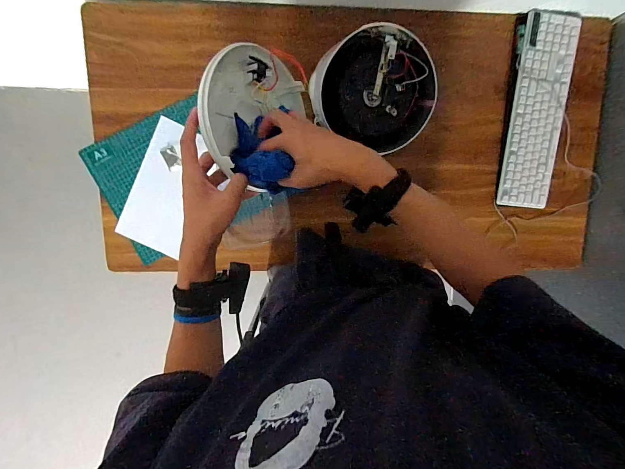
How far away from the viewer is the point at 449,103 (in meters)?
0.78

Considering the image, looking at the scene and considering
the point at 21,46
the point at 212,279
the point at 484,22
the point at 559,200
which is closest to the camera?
the point at 212,279

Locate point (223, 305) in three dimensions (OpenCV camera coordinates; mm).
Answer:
(-126, 100, 451)

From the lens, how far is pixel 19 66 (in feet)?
4.91

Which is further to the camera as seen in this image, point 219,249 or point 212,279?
point 219,249

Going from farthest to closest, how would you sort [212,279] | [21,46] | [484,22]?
[21,46] > [484,22] > [212,279]

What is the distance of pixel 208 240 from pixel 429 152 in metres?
0.65

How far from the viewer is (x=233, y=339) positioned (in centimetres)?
47.1

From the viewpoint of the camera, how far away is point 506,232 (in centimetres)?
75.0

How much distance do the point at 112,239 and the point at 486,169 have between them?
0.93m

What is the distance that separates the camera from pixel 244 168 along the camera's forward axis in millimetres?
435

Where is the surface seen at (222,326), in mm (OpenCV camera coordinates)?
(-129, 133, 458)

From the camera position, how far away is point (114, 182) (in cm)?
76.1

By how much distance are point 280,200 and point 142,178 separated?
1.063ft

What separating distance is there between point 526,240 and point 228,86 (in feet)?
2.92

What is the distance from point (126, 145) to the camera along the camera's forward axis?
0.75 metres

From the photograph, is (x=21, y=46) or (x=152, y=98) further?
(x=21, y=46)

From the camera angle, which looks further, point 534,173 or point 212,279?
point 534,173

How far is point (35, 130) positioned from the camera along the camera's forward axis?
5.913 ft

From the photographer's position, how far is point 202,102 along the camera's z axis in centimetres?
39.1

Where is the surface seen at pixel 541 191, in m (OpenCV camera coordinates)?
(0.557, -0.105, 0.737)

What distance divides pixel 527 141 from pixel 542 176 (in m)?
0.10

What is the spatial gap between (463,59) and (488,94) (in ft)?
0.34
